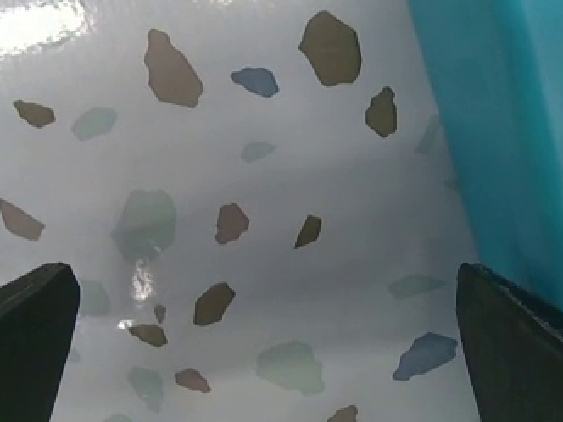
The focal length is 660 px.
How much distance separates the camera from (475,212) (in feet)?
0.542

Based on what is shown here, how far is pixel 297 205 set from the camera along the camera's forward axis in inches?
6.86

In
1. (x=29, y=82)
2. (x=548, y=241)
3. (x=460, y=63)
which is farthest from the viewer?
(x=29, y=82)

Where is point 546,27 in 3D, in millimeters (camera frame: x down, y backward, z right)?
(-28, -97, 40)

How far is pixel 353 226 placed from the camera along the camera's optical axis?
6.94 inches

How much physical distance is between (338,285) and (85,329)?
2.70 inches

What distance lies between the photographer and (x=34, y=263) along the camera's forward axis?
0.574 feet

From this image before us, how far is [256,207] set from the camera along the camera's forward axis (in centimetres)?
17.4

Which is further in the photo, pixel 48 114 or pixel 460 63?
pixel 48 114

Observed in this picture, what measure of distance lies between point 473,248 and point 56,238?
0.111m

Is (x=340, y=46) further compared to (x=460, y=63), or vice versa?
(x=340, y=46)

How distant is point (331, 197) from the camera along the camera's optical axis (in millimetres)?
174

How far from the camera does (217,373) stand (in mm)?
185

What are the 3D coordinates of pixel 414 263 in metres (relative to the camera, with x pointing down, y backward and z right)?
(0.014, -0.180, 0.036)

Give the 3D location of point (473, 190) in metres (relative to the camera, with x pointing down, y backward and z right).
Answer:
(-0.005, -0.159, 0.047)

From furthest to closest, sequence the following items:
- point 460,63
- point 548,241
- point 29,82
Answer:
point 29,82
point 460,63
point 548,241

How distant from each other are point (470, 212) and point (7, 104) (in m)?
0.121

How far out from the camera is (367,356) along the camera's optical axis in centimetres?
18.6

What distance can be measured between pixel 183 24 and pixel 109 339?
3.38 inches

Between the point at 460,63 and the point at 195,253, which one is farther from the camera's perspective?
the point at 195,253

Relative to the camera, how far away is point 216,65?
164mm

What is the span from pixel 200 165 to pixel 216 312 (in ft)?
0.133

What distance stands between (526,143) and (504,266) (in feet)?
0.181
